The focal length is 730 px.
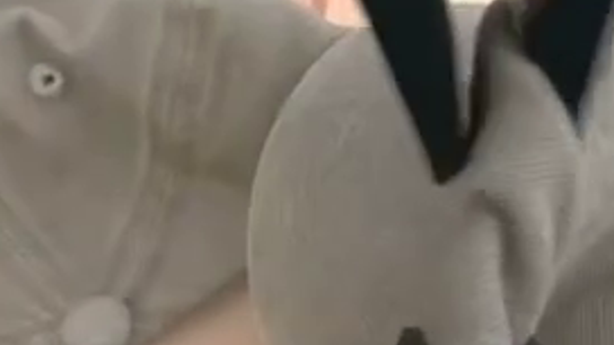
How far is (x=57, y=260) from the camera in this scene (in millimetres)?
195

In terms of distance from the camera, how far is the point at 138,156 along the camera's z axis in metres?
0.206

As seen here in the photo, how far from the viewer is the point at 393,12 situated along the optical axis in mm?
91

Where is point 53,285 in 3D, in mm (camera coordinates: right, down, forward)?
(-64, 29, 192)

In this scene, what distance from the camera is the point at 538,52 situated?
0.098m

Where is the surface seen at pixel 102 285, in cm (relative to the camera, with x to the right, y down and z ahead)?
(-5.2, 3.0, 19.5)

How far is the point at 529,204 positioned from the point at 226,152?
121mm

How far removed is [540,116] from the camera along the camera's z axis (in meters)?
0.097

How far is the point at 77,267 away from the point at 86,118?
40 millimetres

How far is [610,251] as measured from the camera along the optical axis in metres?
0.135

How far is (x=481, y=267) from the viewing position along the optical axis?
0.095 metres

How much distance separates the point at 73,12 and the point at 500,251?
5.71 inches

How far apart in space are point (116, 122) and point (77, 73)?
0.61 inches

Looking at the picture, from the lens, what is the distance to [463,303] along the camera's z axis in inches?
3.72

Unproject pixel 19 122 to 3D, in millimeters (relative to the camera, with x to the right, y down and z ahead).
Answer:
(-73, -12, 200)

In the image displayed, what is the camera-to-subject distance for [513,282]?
0.324 ft

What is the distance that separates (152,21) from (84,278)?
6.9 centimetres
